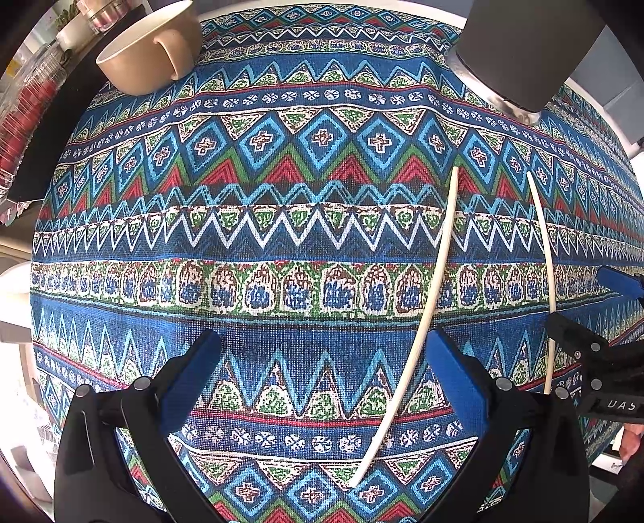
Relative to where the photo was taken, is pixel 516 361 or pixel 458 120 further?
pixel 458 120

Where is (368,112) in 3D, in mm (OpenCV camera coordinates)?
(45, -142, 200)

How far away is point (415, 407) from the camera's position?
0.509 feet

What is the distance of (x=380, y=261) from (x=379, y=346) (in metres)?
0.060

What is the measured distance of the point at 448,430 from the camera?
149 mm

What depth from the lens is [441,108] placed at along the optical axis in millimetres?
200

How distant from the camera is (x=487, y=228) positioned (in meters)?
0.178

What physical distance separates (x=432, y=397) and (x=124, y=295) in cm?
27.3

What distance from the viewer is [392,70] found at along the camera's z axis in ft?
0.696

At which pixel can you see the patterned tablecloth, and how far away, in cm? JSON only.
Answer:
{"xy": [282, 225], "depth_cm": 18.0}

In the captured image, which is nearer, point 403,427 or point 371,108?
point 403,427

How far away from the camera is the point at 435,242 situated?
0.574ft

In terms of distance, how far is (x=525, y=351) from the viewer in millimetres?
158

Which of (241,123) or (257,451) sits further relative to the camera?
(241,123)

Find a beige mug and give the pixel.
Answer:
(149, 52)

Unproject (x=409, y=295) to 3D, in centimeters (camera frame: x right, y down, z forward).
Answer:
(6.4, 2.3, 16.9)

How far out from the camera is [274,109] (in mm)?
202

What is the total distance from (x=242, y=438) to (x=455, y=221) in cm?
24.2

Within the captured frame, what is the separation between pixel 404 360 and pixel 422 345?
17 mm
